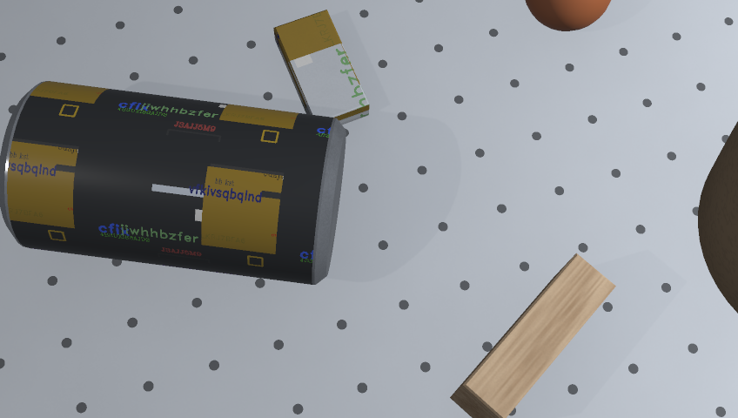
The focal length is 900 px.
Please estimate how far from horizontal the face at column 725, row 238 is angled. 81 deg
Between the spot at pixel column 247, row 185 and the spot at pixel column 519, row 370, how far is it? 0.119 metres
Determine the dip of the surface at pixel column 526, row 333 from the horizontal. 0 deg
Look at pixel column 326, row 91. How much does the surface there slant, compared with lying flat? 0 deg
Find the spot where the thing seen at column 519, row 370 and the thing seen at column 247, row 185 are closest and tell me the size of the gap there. 0.066 metres
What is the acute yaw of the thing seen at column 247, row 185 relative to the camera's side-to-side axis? 7 deg
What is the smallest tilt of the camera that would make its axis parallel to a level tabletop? 72 deg
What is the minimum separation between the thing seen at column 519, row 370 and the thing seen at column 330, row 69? 0.108 metres
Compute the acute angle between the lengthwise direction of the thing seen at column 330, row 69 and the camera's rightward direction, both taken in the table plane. 68 deg
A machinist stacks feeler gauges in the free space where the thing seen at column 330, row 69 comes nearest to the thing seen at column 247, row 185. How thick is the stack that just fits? 0.013 metres
